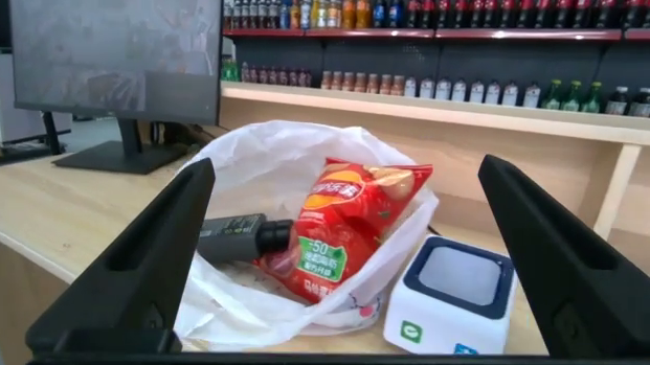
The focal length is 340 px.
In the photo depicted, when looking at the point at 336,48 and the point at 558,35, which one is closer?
the point at 558,35

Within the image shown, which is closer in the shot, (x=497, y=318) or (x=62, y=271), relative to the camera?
(x=497, y=318)

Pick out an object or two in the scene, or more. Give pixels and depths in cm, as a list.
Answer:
- red chip bag [351,229]: 36.2 cm
- white plastic shopping bag [242,306]: 30.9 cm
- dark bottle [237,236]: 39.5 cm
- white barcode scanner box [450,297]: 29.1 cm

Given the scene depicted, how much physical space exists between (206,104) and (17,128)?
0.69 meters

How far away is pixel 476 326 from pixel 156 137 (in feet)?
2.76

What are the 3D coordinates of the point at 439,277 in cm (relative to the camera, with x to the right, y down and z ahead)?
(10.4, 8.7, 31.3)

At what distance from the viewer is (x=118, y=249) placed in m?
0.08

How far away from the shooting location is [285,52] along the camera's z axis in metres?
2.13

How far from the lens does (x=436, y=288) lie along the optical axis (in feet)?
0.99

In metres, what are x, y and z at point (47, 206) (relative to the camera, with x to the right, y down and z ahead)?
(-0.474, 0.041, 0.581)

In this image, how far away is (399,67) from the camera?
75.96 inches

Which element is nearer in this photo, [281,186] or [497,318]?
[497,318]

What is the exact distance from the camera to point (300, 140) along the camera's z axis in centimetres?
46.4

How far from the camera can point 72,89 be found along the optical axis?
28.72 inches

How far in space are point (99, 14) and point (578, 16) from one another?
175.1cm

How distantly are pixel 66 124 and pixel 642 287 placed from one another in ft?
4.45

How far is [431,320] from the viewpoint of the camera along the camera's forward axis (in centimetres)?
28.2

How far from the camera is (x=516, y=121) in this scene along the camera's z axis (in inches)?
18.57
